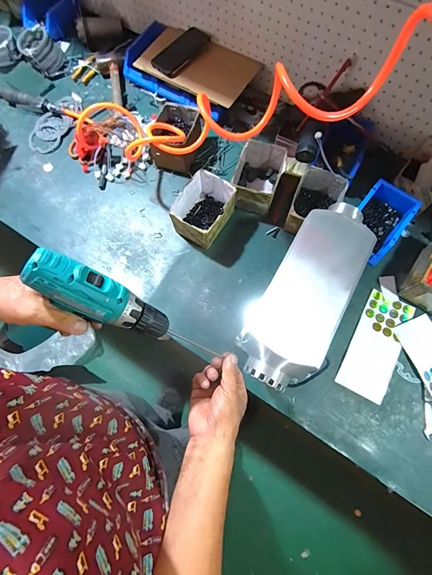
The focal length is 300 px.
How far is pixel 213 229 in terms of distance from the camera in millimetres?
708

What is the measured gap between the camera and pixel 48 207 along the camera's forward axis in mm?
836

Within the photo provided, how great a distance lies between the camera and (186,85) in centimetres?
84.4

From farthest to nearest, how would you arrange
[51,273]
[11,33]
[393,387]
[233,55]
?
[11,33] > [233,55] > [393,387] > [51,273]

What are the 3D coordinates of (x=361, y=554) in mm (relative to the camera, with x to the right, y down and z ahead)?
(558, 1026, 1149)

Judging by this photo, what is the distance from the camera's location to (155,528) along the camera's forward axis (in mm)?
350

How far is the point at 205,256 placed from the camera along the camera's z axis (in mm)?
776

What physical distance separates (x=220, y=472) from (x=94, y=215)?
70.0 centimetres

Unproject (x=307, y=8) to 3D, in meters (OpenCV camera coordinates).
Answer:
(0.205, -0.626, 0.664)

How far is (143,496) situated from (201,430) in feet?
0.349

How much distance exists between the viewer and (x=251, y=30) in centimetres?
77.5

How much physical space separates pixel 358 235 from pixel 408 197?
0.303 meters

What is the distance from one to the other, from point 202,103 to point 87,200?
435 mm

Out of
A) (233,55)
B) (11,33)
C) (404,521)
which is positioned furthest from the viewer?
(404,521)

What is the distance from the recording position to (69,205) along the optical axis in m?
0.830

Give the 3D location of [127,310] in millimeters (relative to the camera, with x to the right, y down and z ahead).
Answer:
(-112, 29, 377)

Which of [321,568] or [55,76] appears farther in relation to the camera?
[321,568]

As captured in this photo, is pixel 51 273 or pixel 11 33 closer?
pixel 51 273

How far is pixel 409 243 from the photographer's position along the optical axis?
768 mm

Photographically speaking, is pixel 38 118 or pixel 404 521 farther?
pixel 404 521

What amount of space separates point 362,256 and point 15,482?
0.542 meters

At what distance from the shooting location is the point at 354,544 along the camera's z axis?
3.789 feet

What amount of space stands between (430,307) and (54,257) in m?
0.761
